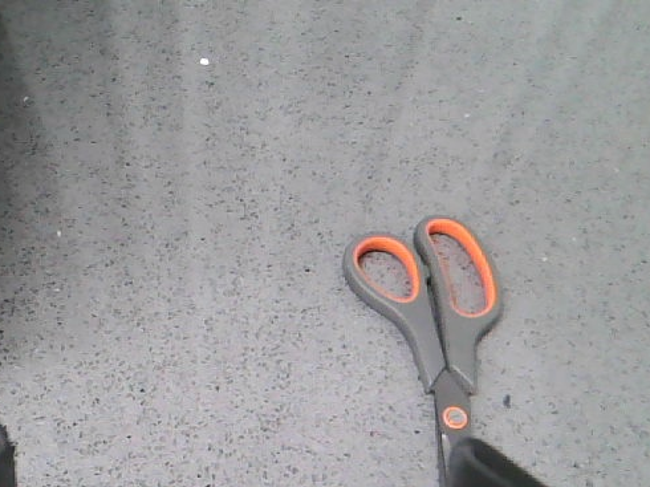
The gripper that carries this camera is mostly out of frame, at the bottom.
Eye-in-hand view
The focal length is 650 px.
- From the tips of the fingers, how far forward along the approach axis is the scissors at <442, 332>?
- 19.3 centimetres
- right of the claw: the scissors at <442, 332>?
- yes
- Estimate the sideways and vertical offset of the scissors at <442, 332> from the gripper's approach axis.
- 10.0 centimetres right; 5.4 centimetres down
